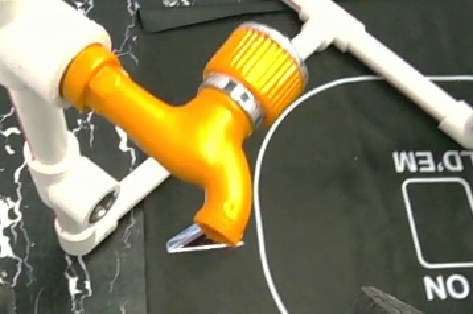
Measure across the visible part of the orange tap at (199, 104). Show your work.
Physical size ≈ 6.9 cm
Opposite edges: (151, 155), (272, 30)
Size in the image = sqrt((272 - 151)^2 + (155 - 30)^2) = 174 px
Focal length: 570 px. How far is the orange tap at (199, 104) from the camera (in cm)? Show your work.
Distance from the camera = focal length * physical size / size in the image = 570 * 6.9 / 174 = 22.6 cm
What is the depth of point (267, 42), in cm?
22.7
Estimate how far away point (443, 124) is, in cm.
58.9
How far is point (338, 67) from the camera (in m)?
0.621
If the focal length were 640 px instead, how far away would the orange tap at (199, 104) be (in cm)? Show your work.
Distance from the camera = focal length * physical size / size in the image = 640 * 6.9 / 174 = 25.4 cm
